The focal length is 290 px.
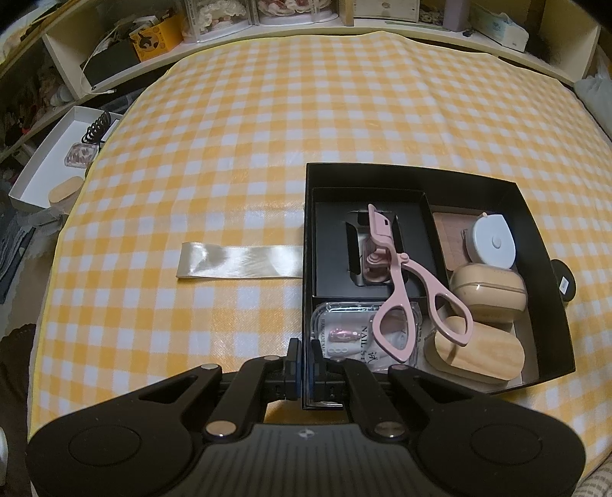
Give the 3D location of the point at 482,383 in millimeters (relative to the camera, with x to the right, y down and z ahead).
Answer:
(140, 81, 182)

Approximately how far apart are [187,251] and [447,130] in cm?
34.7

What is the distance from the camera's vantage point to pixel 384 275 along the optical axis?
0.20 metres

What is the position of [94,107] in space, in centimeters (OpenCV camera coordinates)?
(-55.6, -45.8, 49.8)

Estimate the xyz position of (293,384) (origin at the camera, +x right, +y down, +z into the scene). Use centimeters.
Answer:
(-0.4, 3.9, 10.3)

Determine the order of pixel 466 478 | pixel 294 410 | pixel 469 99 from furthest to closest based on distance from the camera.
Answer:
pixel 469 99 → pixel 294 410 → pixel 466 478

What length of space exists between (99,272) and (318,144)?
0.917 feet

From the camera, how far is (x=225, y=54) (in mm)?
410

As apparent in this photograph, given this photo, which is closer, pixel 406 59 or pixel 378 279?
pixel 378 279

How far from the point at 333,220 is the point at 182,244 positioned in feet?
0.45

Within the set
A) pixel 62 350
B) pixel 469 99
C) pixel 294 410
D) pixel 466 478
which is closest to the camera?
pixel 466 478

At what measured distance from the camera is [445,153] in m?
0.29

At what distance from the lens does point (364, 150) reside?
0.29 m

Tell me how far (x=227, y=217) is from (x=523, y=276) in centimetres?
28.3

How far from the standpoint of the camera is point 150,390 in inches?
2.97

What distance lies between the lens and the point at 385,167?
0.21 m

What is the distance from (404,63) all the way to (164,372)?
54.5 cm

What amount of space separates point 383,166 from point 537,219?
22.5cm

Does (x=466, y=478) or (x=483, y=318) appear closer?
(x=466, y=478)

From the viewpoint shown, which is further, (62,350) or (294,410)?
(62,350)

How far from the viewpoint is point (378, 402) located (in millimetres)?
71

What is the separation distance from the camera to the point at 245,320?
226 mm

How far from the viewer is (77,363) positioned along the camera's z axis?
21.1 cm
